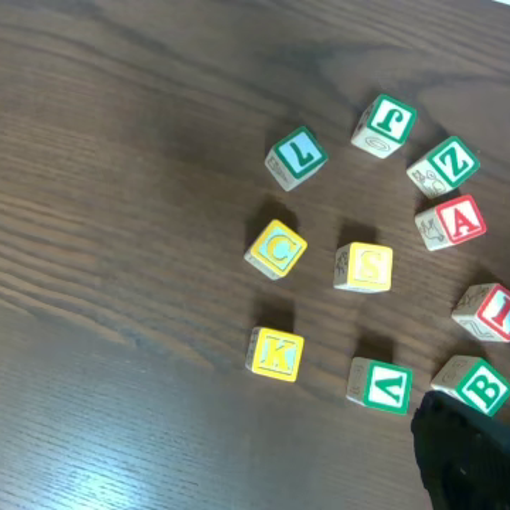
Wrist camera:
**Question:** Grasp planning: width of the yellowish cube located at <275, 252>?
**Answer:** ~3.1 cm

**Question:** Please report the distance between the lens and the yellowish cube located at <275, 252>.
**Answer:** ~31.4 cm

